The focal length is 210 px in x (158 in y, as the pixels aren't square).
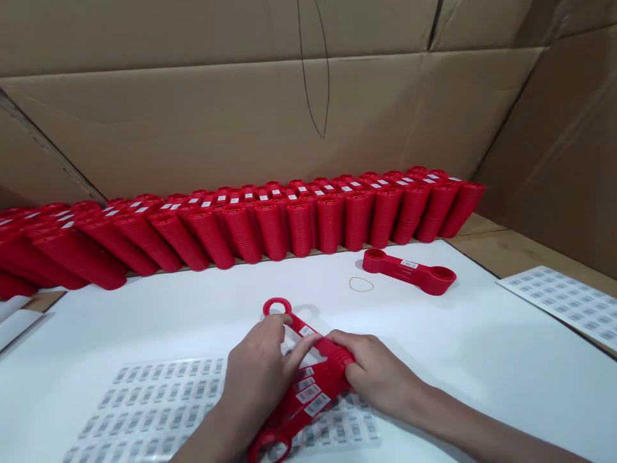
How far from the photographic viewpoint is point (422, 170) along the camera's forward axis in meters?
0.514

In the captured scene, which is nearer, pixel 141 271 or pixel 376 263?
pixel 376 263

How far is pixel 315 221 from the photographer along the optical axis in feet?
1.426

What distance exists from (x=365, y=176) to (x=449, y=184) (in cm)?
17.5

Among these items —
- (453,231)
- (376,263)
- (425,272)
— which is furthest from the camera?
(453,231)

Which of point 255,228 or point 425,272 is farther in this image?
point 255,228

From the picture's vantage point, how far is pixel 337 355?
0.770 ft

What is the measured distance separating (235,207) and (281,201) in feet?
0.285

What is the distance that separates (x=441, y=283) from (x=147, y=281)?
57.3 centimetres

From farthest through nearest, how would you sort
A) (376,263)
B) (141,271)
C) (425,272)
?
(141,271) > (376,263) > (425,272)

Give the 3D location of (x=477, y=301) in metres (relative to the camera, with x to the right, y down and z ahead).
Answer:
(0.276, 0.152, 0.349)

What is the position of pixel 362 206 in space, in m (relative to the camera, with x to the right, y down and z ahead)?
(0.105, -0.065, 0.407)

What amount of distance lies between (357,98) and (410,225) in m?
0.365

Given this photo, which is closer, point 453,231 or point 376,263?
point 376,263

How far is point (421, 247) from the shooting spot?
1.615 feet

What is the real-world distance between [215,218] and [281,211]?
124mm

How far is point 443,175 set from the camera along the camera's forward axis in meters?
0.483

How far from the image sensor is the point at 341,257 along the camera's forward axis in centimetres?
46.8

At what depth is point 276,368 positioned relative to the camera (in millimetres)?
214

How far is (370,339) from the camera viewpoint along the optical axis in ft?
0.768

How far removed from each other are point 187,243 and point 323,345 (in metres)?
0.343

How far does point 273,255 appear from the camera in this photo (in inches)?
18.19

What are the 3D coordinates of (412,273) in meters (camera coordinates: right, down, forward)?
(0.183, 0.098, 0.374)
